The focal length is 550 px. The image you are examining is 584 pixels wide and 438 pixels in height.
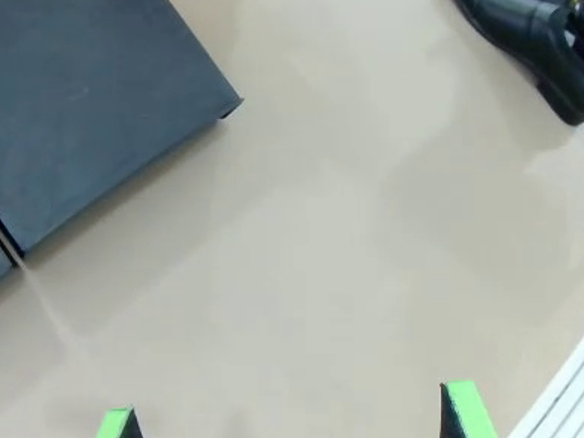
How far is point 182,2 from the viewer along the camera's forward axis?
1.787ft

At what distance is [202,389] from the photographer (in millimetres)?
416

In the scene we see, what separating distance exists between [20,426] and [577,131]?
0.696m

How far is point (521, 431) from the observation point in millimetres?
618

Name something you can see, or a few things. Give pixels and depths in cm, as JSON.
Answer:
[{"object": "stand", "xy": [56, 65], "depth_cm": 38.9}]

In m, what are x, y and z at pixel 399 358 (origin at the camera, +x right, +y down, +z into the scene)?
(0.096, 0.123, 0.468)

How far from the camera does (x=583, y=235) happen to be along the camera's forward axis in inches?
22.75

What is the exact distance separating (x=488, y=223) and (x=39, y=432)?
0.464 m

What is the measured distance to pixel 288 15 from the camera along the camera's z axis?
0.573 metres

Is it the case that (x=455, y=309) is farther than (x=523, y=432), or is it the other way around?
(x=523, y=432)

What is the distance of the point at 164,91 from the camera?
0.421 meters

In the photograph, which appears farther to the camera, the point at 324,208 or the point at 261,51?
the point at 261,51

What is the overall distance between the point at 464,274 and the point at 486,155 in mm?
146

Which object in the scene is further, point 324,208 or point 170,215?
point 324,208

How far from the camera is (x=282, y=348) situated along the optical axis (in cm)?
44.4

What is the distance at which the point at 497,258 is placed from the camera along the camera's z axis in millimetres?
532

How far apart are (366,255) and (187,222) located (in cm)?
16.3

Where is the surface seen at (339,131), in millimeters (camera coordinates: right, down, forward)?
(47, -86, 534)
